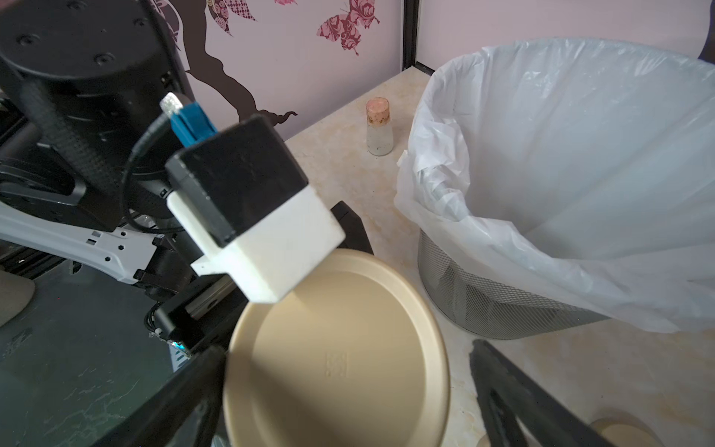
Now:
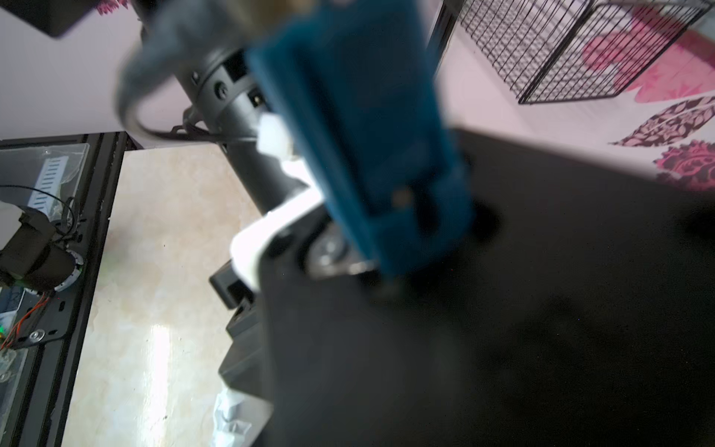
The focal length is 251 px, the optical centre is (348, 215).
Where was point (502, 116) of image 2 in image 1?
out of view
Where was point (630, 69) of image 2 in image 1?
out of view
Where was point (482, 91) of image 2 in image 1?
out of view
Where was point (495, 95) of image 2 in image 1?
out of view
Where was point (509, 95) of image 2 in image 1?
out of view
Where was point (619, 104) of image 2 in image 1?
out of view
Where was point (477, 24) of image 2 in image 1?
out of view
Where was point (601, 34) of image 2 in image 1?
out of view
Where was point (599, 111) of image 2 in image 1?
out of view
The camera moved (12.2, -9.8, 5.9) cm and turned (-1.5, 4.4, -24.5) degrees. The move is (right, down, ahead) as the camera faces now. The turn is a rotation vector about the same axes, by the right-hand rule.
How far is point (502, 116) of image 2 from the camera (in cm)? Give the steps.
In image 1: out of view, so can't triangulate
Estimated depth: about 49.2 cm
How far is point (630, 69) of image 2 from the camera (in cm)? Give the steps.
In image 1: out of view, so can't triangulate
Estimated depth: about 31.2 cm
